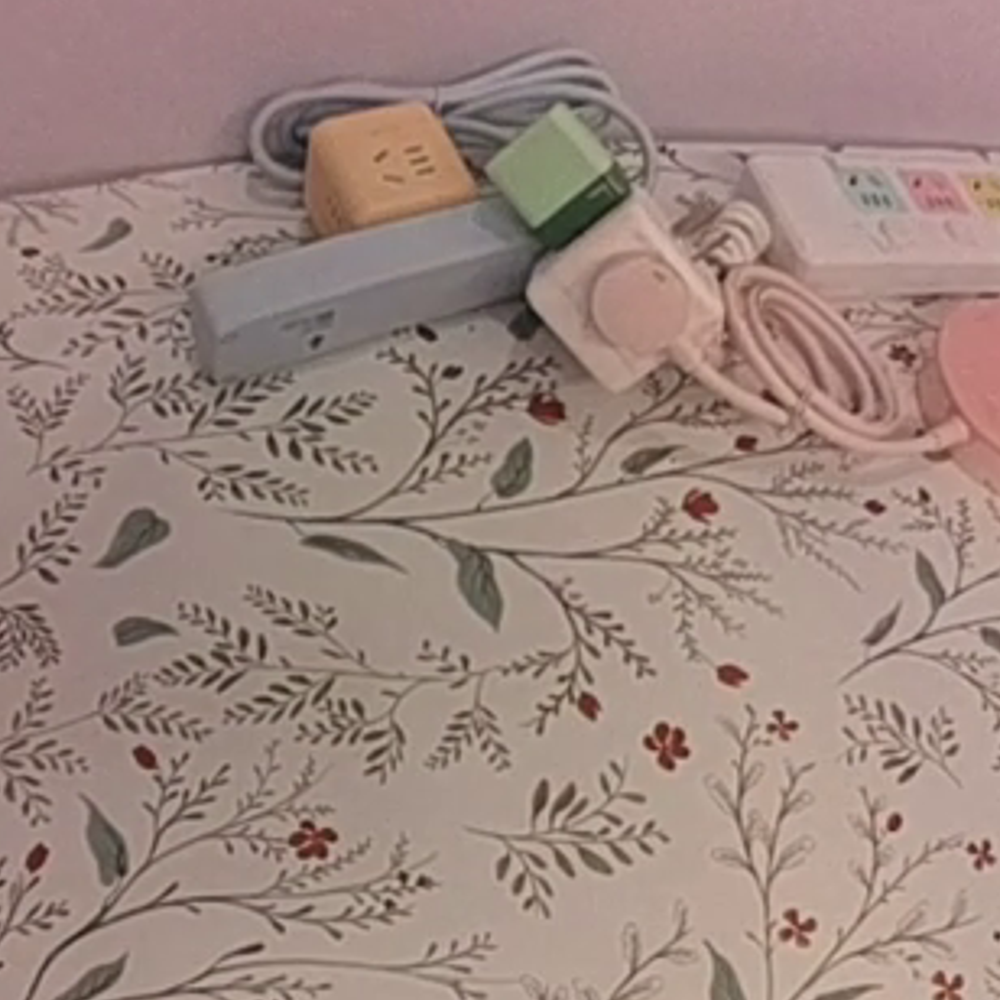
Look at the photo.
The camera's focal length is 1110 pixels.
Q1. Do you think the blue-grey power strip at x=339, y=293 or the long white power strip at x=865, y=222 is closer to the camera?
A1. blue-grey power strip

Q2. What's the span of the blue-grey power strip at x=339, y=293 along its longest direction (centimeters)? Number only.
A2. 14.1

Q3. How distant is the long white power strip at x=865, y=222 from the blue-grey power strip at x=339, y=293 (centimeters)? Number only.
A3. 26.4

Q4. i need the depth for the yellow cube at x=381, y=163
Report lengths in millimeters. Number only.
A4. 429

